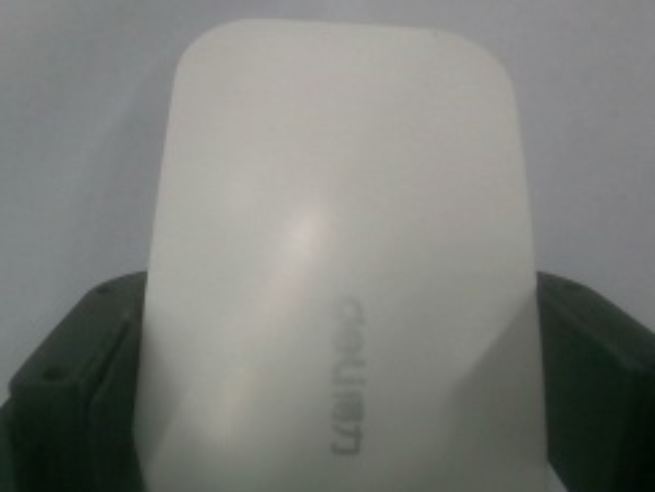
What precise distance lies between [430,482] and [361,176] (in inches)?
1.83

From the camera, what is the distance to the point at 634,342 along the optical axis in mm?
77

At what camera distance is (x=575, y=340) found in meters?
0.083

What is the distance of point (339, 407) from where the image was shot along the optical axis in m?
0.082

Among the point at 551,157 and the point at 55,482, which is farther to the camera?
the point at 551,157

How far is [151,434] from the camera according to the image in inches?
3.10

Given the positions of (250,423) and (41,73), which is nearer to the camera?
(250,423)

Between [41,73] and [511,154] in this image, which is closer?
[511,154]

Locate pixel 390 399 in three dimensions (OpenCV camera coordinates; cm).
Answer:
(0.9, 2.2, 8.3)

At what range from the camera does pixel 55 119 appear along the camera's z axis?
0.131 m

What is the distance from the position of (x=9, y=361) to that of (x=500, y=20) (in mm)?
140

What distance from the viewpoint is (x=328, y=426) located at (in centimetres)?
8.1

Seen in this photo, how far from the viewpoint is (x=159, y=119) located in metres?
0.134

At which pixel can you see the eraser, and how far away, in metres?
[339,315], 0.086 metres

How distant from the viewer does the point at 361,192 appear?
0.092 meters

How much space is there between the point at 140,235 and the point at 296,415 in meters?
0.062

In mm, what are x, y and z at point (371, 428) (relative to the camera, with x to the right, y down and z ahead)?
(6, 26, 81)

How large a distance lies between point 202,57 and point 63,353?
5.6cm
